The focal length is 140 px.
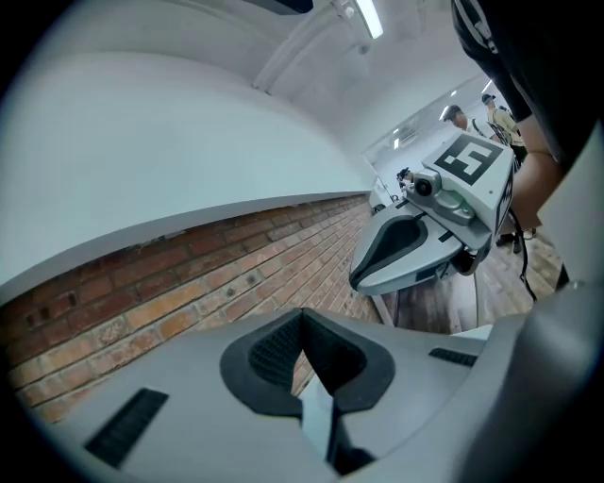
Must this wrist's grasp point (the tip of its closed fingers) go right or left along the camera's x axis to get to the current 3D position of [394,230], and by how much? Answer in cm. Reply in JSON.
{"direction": "right", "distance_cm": 9.6}

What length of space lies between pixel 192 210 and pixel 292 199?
47.7cm

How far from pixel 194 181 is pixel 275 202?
13.25 inches

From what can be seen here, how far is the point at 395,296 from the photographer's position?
5.417 ft

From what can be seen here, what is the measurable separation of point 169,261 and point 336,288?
0.828 metres

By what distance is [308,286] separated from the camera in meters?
0.697

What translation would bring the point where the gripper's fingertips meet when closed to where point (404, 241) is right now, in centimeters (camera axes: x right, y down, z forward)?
(11.2, -5.3, 3.5)

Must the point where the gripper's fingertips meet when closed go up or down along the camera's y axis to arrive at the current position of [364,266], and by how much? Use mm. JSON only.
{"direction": "up", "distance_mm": 27}

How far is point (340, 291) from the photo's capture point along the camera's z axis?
0.852m

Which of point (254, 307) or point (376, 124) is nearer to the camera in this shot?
point (254, 307)

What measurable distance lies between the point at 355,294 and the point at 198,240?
990 millimetres

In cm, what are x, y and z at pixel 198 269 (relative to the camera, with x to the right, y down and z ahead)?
(-33.5, 9.5, 40.8)

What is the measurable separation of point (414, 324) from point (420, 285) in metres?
0.740

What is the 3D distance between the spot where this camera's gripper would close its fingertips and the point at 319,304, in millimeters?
653

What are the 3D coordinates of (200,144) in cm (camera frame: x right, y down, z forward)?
(-38.0, -36.3, 41.8)

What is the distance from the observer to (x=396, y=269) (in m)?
0.114

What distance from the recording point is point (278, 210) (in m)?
0.772

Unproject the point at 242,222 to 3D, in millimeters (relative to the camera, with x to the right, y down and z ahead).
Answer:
(-252, -78, 586)

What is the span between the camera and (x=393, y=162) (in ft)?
14.735

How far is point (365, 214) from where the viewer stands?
2.054 m

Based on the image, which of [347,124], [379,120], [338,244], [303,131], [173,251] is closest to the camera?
[173,251]

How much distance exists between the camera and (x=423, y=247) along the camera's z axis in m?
0.109

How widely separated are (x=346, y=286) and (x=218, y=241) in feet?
2.696

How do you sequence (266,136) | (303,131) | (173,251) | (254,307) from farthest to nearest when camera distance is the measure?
(303,131)
(266,136)
(254,307)
(173,251)

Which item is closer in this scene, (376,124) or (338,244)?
(338,244)

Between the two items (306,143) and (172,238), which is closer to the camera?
(172,238)

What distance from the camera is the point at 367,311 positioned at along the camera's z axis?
990 mm
